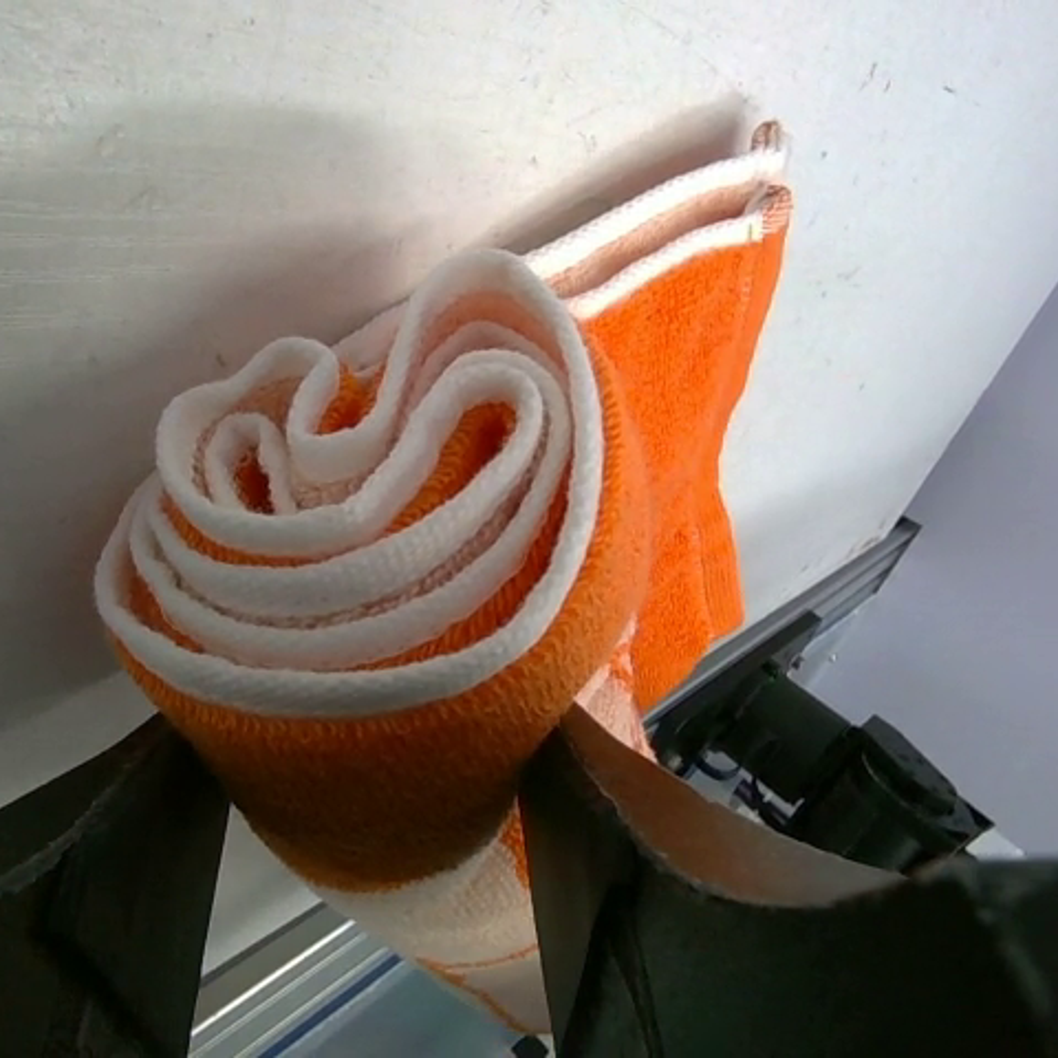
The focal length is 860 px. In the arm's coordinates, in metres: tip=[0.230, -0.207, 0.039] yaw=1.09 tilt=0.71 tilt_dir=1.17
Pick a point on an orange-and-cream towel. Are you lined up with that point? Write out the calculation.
Orange-and-cream towel: pixel (389, 574)
Where the gripper would land if it went straight down: (270, 571)
Error right in the image ~ -0.012 m, after correcting for the viewing angle (in raw pixels, the point is right of the landing spot)
Error up in the image ~ 0.049 m
Image right, in the arm's axes = (cos(yaw), sin(yaw)) = (cos(1.09), sin(1.09)) = (0.462, 0.887)
Image up, in the arm's axes = (-sin(yaw), cos(yaw)) = (-0.887, 0.462)
Move = error right * image right + error up * image up = -0.012 * (0.462, 0.887) + 0.049 * (-0.887, 0.462) = (-0.049, 0.012) m
Target = tip + move = (0.230, -0.207) + (-0.049, 0.012) = (0.181, -0.195) m
Distance to move = sqrt((-0.049)**2 + 0.012**2) = 0.050 m
Lined up (within 0.02 m)? 0.050 >= 0.02, so no
